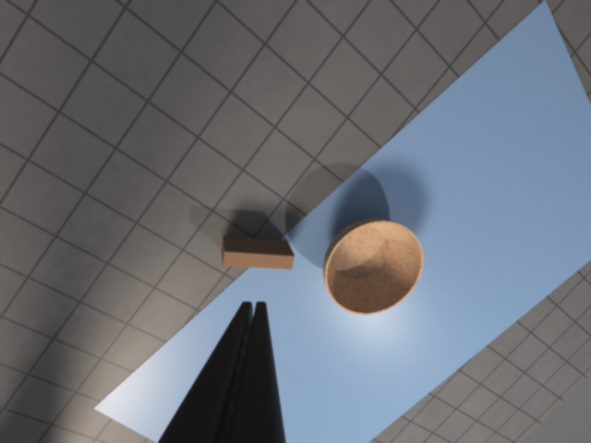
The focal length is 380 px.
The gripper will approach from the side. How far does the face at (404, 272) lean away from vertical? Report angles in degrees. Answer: 20
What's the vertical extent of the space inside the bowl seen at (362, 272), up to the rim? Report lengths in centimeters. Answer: 4
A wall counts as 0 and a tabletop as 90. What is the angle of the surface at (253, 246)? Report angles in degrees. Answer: 0
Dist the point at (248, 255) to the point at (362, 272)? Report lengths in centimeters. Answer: 12
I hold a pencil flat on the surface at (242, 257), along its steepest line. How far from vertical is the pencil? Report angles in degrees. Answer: 89
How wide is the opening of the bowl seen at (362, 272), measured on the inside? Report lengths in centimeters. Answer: 9
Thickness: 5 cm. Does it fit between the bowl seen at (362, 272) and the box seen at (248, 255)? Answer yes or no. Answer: no
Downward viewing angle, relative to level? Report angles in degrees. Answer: 66
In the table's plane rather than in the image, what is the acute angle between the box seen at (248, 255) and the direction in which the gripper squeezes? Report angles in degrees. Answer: 9
